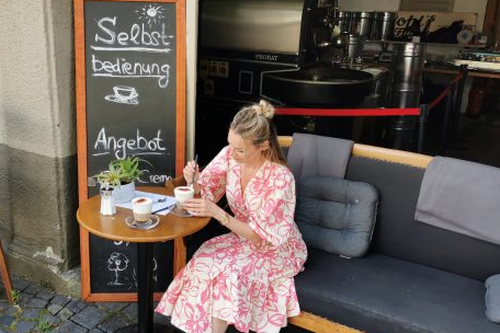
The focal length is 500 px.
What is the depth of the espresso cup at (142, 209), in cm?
247.9
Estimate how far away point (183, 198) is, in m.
2.553
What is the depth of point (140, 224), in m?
2.529
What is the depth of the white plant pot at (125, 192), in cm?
277.6
